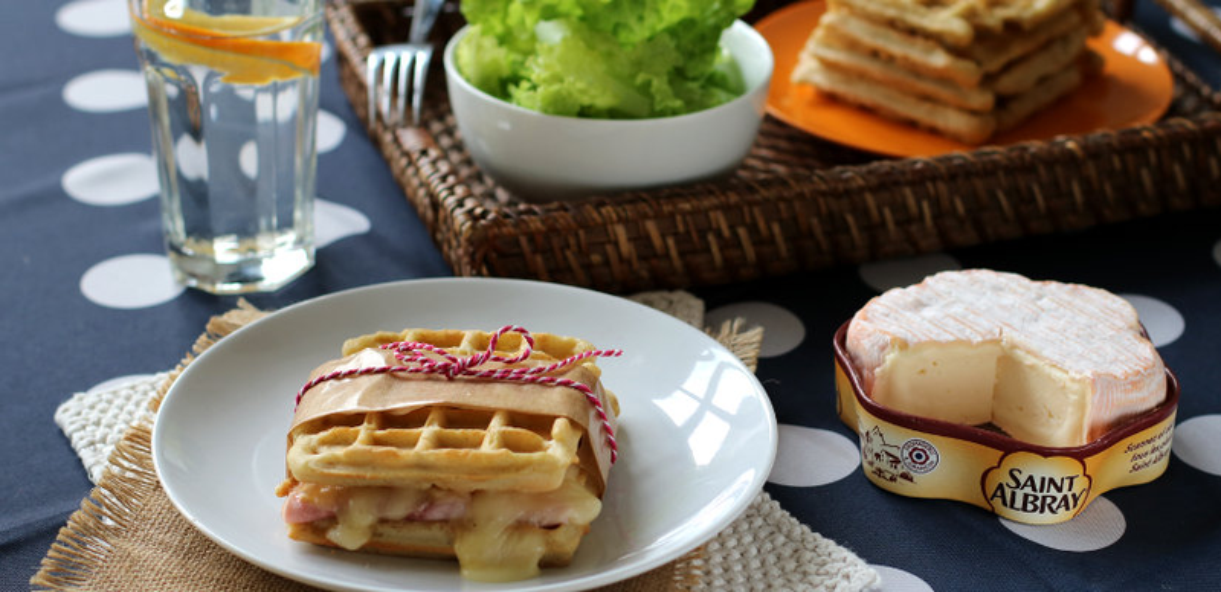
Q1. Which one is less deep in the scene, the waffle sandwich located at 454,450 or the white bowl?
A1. the waffle sandwich

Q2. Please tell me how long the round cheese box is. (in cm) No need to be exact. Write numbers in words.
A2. eleven centimetres

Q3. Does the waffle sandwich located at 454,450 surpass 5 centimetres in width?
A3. yes

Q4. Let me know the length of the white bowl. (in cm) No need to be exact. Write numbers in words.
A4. thirteen centimetres

